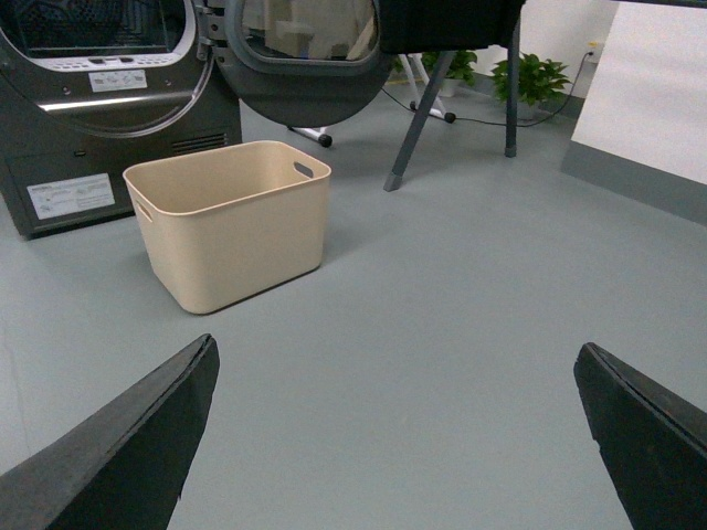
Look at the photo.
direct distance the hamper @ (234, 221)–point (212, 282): 13.1 centimeters
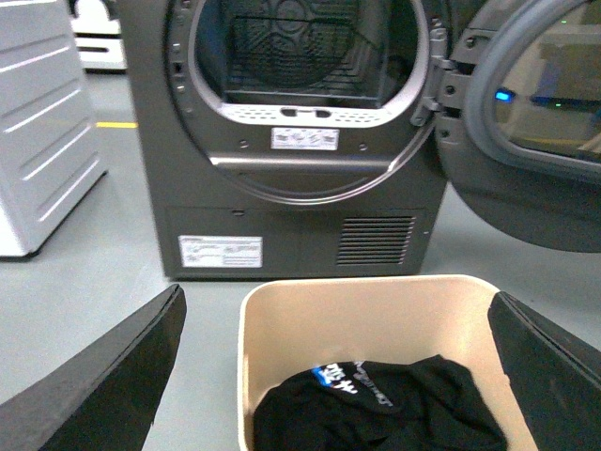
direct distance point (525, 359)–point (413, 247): 78.1 centimeters
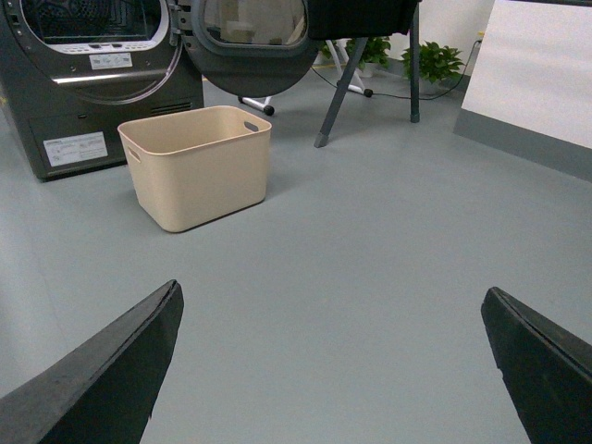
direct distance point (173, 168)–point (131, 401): 89.4 centimeters
